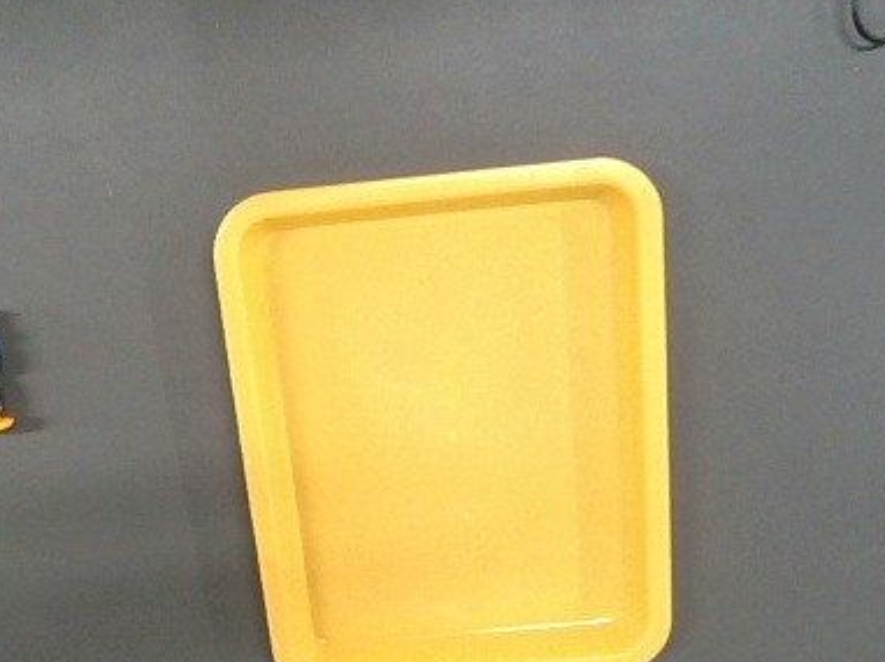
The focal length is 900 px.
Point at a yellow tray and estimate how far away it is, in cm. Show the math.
Position in the image: (444, 337)
Edges: (243, 451), (666, 409)
Size in the image = √((666 − 243)² + (451 − 409)²) = 425 px
True size ≈ 26.6 cm
Depth = focal length × true size / size in the image = 900 × 26.6 / 425 = 56.3 cm
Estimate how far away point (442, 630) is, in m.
0.628
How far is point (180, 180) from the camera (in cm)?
55.6
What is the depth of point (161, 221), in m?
0.563
